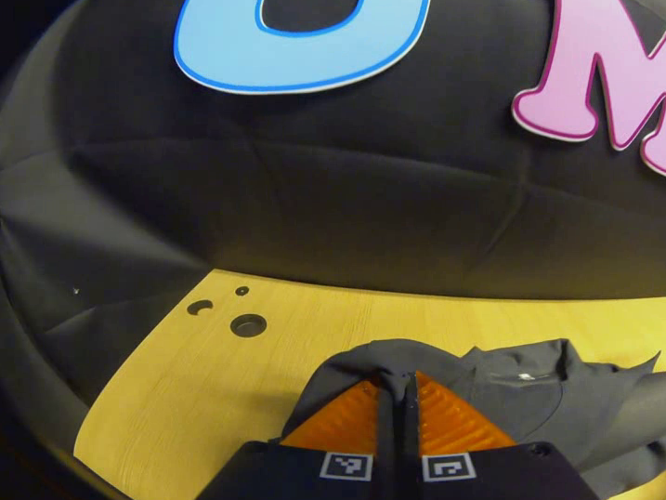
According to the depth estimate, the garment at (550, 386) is 25 cm from the camera.
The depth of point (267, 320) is 42 cm.
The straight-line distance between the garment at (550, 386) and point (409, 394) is 28 cm.
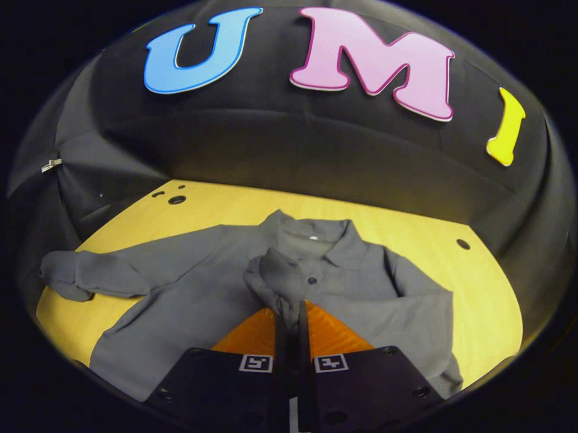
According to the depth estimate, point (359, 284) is 28 cm from the camera.
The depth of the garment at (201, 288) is 24 cm.
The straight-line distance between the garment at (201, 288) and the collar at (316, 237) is 24 cm.
